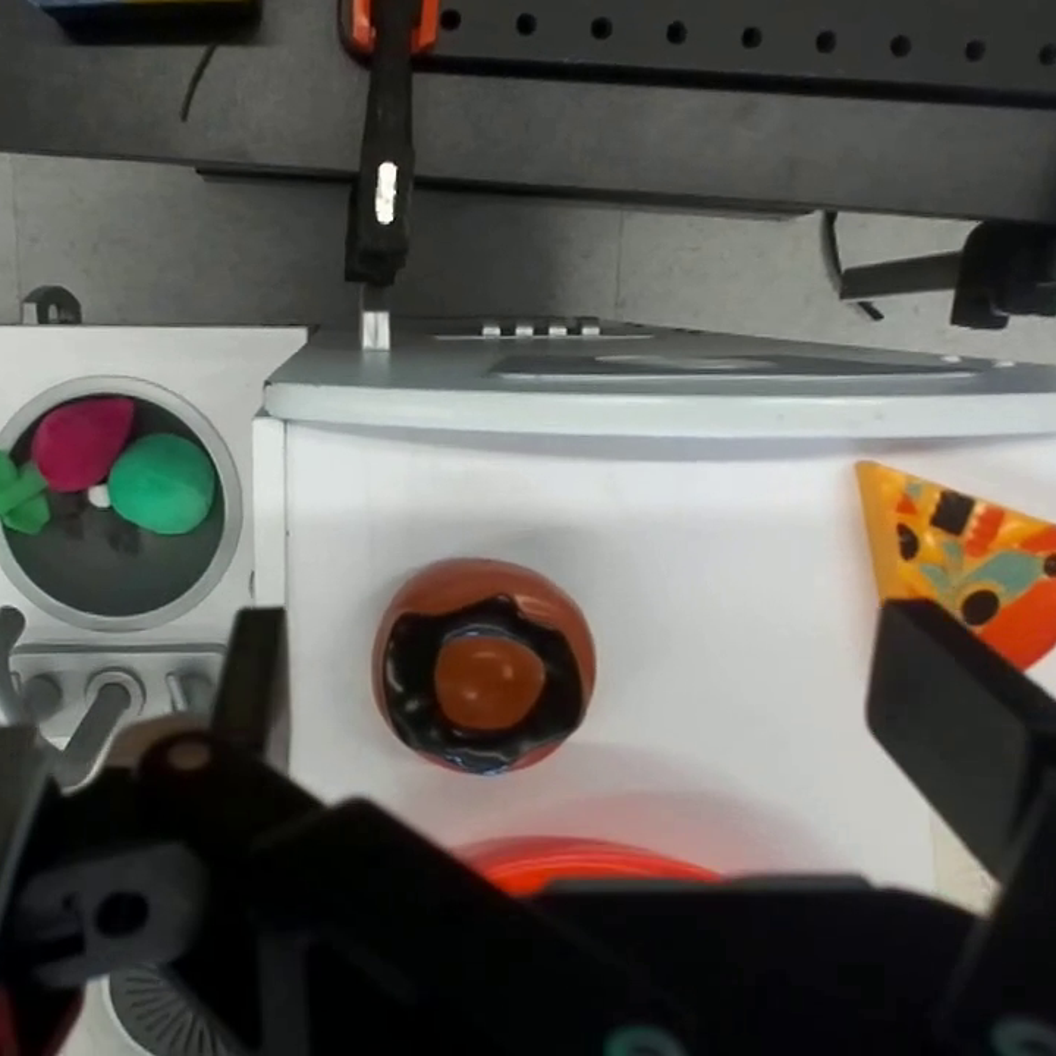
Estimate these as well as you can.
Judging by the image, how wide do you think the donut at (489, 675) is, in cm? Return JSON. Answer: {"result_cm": 5.8}
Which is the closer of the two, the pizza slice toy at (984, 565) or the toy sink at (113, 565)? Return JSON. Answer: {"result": "pizza slice toy"}
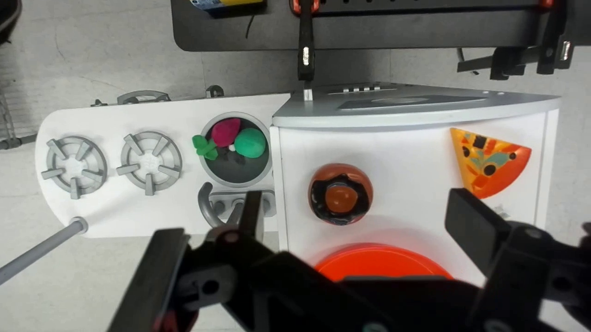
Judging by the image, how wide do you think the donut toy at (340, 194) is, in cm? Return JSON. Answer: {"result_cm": 5.8}
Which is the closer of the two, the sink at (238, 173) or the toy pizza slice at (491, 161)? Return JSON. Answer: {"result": "toy pizza slice"}
